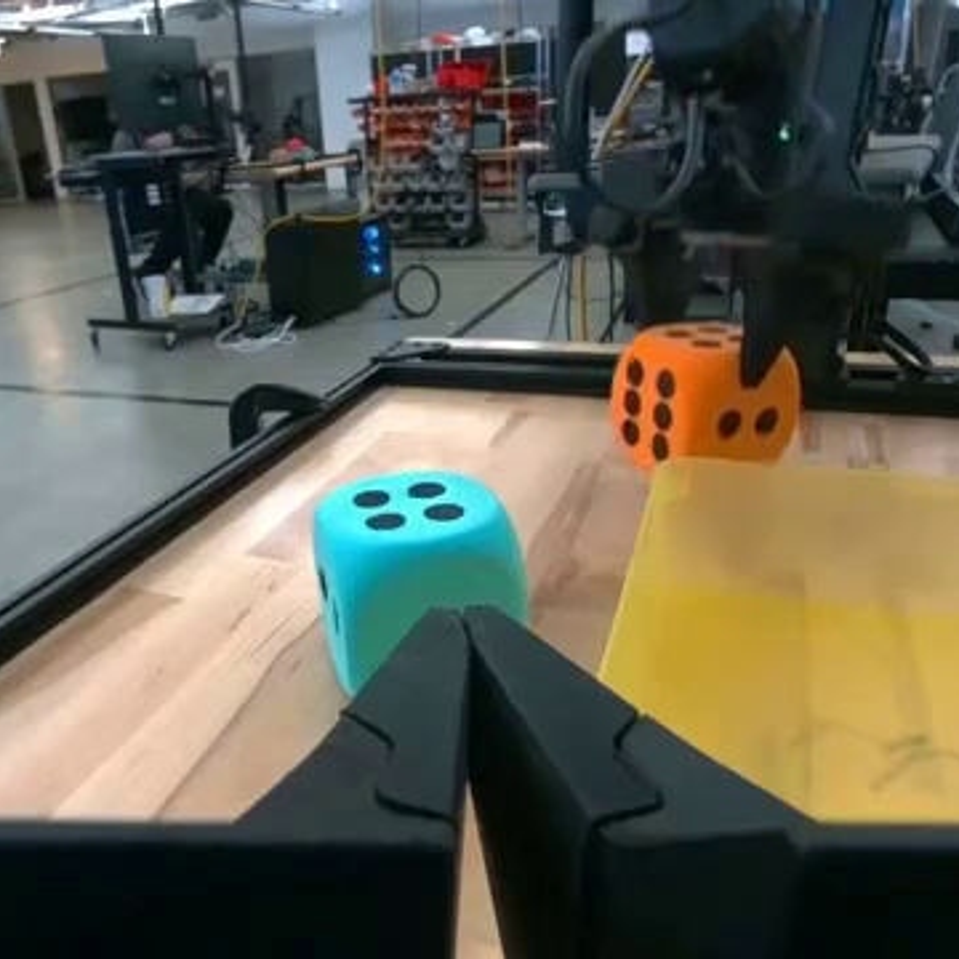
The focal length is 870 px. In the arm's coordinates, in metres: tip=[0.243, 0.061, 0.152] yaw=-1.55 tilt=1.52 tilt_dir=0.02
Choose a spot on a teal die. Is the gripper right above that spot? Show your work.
Teal die: pixel (419, 576)
Spot straight below the gripper: below the image
Gap right in the image ≈ -0.006 m
Gap up in the image ≈ 0.212 m
Image right, in the arm's axes = (cos(yaw), sin(yaw)) = (cos(-1.55), sin(-1.55)) = (0.021, -1.000)
Image up, in the arm's axes = (-sin(yaw), cos(yaw)) = (1.000, 0.021)
Move = gap right × image right + gap up × image up = -0.006 × (0.021, -1.000) + 0.212 × (1.000, 0.021) = (0.212, 0.010) m
New position = tip + move = (0.243, 0.061) + (0.212, 0.010) = (0.455, 0.071) m
Length of the move = √(0.212² + 0.010²) = 0.212 m
Lined up (within 0.02 m)? 0.212 ≥ 0.02, so no
